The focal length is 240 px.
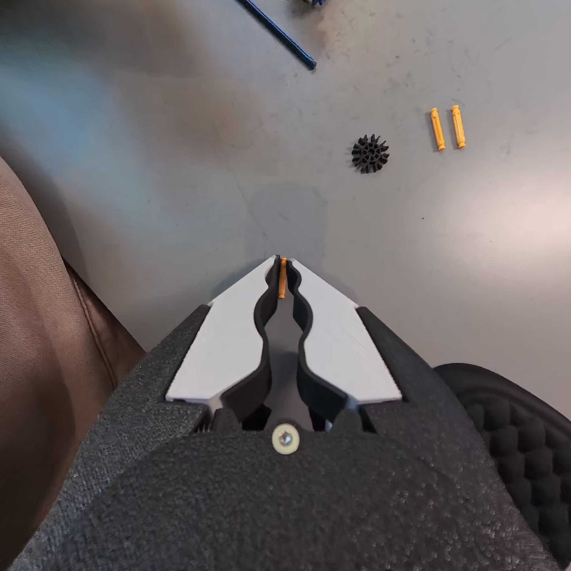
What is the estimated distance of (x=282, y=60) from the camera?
153mm

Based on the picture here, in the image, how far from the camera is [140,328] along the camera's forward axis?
15.5 centimetres

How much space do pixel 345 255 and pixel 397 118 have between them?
94mm

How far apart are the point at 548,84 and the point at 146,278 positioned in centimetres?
28.5

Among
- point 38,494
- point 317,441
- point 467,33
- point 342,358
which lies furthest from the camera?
point 467,33

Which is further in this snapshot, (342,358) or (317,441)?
(342,358)

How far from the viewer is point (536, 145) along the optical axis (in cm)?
15.2

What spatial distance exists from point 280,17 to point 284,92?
1.85 inches

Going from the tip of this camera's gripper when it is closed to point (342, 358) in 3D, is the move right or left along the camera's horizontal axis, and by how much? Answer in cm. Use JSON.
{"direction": "right", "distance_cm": 1.8}

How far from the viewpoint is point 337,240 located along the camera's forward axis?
0.155 m

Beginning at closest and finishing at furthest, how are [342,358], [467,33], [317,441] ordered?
[317,441], [342,358], [467,33]

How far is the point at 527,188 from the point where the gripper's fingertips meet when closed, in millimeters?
161

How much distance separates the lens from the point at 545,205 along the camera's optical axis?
0.153 m

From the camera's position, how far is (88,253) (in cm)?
15.5

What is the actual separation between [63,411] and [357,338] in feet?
0.572

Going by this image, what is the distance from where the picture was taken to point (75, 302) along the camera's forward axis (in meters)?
0.146

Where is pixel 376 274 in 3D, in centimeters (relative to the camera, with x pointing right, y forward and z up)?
(5.9, 15.5, 0.7)

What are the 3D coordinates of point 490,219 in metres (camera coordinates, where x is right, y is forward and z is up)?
(0.131, 0.154, 0.043)

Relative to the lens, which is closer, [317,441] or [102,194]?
[317,441]

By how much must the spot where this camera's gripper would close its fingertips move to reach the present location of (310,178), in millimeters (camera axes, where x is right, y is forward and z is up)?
(16, 2, 55)

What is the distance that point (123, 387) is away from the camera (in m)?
0.066

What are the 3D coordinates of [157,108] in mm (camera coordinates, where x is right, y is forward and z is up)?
(-82, 154, 114)

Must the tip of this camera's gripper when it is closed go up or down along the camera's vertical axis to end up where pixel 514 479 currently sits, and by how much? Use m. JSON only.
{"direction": "down", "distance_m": 0.124}

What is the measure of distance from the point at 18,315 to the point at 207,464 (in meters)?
0.153

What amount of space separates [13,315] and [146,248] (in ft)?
0.239

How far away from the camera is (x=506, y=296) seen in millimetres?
154
